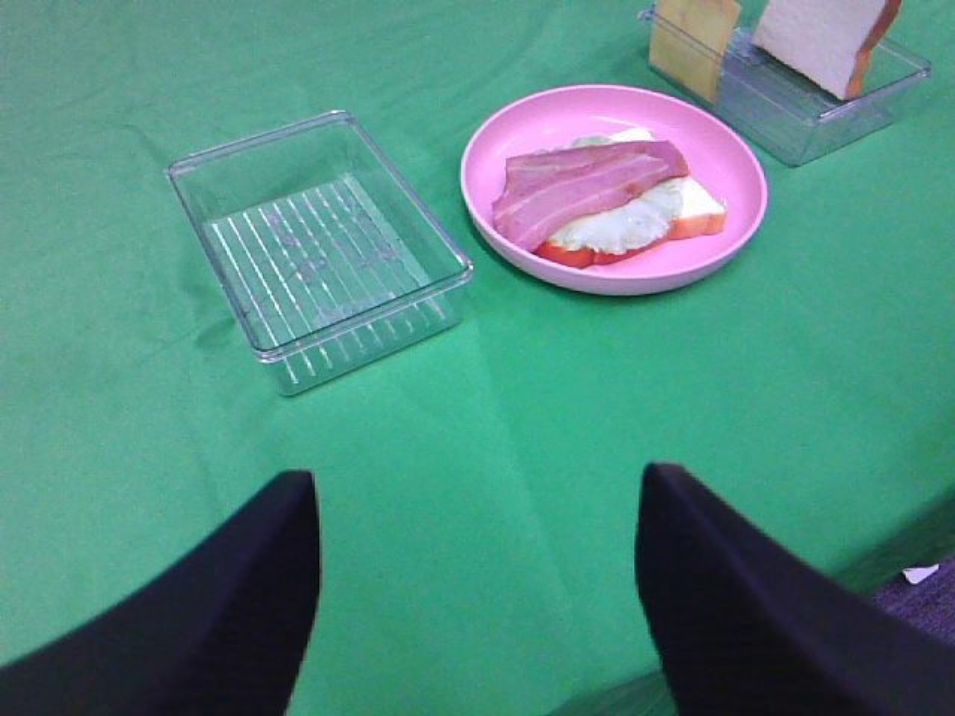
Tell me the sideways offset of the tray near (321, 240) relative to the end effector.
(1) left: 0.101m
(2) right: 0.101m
(1)
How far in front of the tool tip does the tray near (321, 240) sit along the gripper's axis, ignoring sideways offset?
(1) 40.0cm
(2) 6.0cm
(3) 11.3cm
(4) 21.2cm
(1)
